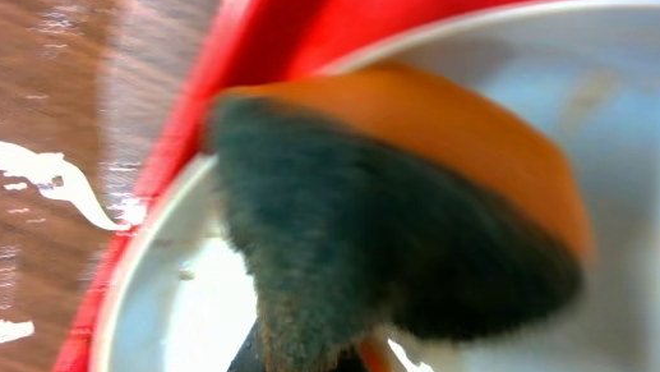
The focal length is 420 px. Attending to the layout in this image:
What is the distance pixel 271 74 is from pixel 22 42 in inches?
2.08

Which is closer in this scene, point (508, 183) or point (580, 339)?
point (508, 183)

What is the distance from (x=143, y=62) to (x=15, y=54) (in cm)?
2.7

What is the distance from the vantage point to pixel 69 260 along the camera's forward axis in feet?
0.335

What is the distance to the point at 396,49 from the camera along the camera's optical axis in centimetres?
8.2

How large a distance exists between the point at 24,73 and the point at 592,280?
14.1cm

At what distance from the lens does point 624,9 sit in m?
0.078

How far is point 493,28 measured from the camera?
3.19 inches

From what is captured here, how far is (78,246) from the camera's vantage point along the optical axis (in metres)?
0.101

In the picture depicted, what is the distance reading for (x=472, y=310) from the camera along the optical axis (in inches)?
3.85

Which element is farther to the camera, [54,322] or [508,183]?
[54,322]

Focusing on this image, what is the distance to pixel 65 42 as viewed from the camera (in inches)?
3.25

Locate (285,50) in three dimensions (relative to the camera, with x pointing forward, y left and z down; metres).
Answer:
(0.086, 0.009, -0.028)

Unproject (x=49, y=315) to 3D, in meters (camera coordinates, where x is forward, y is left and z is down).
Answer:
(0.108, 0.078, 0.036)

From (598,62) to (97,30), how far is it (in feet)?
0.329

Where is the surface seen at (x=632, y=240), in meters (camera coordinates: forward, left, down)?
(0.101, -0.071, 0.013)

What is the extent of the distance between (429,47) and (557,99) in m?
0.029

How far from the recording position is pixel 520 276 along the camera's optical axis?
9.6 cm

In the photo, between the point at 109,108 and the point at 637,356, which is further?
the point at 637,356

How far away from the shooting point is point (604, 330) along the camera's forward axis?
112mm
